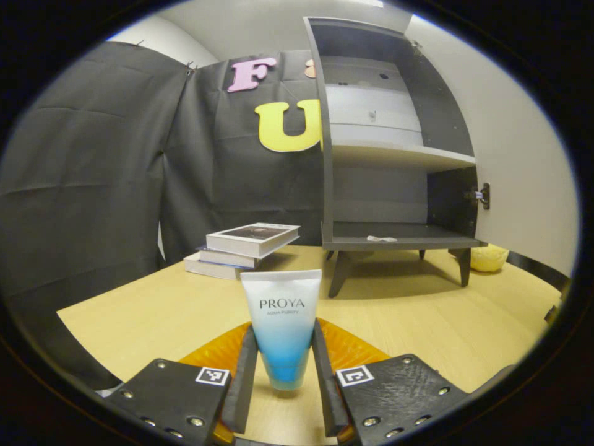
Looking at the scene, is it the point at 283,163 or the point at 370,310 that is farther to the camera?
the point at 283,163

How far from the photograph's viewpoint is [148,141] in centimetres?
69.9

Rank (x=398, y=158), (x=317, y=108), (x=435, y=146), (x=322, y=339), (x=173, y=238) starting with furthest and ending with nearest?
(x=173, y=238) → (x=317, y=108) → (x=435, y=146) → (x=398, y=158) → (x=322, y=339)

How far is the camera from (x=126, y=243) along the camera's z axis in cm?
62.4

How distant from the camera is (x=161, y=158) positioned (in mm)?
797

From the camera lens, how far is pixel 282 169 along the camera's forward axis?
2.662ft

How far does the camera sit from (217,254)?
0.477 meters

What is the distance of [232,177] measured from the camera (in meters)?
0.841

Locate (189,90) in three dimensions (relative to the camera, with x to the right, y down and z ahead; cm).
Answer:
(-61.6, -90.2, 78.5)

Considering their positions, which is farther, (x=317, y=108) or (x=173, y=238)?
(x=173, y=238)

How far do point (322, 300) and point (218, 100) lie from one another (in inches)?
44.55

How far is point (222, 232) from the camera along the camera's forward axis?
50.5 centimetres

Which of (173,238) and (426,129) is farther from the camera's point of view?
(173,238)

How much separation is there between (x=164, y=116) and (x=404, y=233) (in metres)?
1.238

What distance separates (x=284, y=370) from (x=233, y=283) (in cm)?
38.6

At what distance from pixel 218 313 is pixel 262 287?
0.284 metres

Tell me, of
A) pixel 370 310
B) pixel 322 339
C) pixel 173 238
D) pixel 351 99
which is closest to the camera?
pixel 322 339

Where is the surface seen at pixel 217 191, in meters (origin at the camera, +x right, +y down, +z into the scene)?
(-0.371, -0.169, 0.864)

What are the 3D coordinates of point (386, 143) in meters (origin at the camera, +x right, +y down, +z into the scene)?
(0.170, -0.168, 0.315)

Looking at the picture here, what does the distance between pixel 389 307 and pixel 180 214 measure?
3.195 feet

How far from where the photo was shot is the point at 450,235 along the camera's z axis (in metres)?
0.385

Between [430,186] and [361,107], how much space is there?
1.325 ft

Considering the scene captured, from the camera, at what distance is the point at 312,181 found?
0.800 metres
